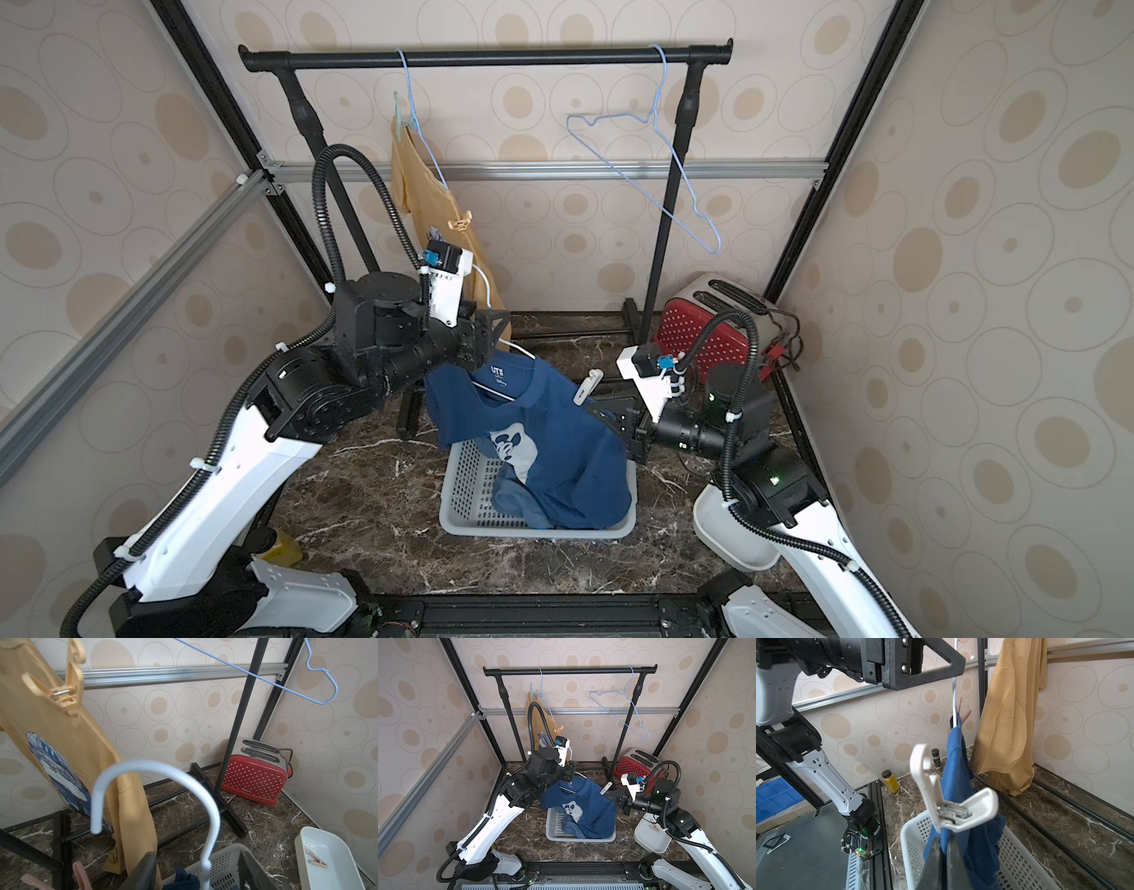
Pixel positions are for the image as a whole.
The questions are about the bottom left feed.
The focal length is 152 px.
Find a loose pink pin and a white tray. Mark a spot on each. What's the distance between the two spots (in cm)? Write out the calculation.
Loose pink pin: at (318, 861), depth ≈ 53.8 cm
White tray: at (334, 885), depth ≈ 49.9 cm
Gap across the image ≈ 5.6 cm
Depth gap = 53.8 - 49.9 = 3.9 cm
Total distance = √(gap across the image² + depth gap²) = √(5.6² + 3.9²) = 6.8 cm
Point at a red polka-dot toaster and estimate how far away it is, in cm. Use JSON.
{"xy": [251, 779], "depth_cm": 62.1}
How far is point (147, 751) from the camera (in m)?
0.617
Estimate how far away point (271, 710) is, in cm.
75.6
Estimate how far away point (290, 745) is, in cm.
73.0
